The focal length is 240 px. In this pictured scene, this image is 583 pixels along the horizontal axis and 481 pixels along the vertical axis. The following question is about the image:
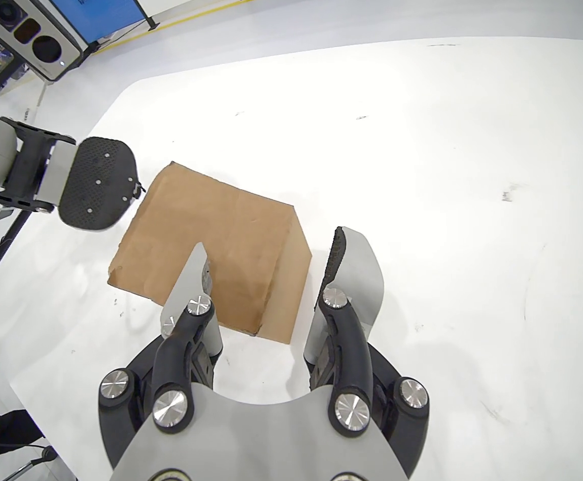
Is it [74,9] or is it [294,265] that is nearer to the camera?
[294,265]

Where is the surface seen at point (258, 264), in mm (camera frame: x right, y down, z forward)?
(-22, 14, 139)

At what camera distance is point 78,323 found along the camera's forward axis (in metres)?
0.260

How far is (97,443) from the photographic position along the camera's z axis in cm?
19.4

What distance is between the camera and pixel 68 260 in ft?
1.031

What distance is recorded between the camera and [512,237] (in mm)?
185

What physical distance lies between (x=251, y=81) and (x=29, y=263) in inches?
18.02

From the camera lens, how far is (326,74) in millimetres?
334

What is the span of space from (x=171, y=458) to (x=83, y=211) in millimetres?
147

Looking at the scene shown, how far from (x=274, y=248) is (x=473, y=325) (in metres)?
0.148

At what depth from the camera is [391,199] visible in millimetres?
226

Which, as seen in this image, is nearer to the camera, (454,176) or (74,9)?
(454,176)

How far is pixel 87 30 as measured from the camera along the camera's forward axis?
240.3 centimetres

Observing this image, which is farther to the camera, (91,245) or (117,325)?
(91,245)

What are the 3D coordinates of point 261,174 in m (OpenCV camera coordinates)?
(-0.040, -0.077, 0.285)

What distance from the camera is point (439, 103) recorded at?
26.0 centimetres

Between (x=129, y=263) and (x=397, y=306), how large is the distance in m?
0.184

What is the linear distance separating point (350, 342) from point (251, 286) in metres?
0.076

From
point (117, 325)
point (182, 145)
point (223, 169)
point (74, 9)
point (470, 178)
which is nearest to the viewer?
point (470, 178)

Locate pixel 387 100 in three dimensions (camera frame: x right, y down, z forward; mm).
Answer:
(108, -160, 281)

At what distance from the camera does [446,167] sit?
0.739 feet

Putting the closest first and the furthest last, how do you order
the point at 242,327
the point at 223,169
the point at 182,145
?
1. the point at 242,327
2. the point at 223,169
3. the point at 182,145

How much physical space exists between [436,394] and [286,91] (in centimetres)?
37.6
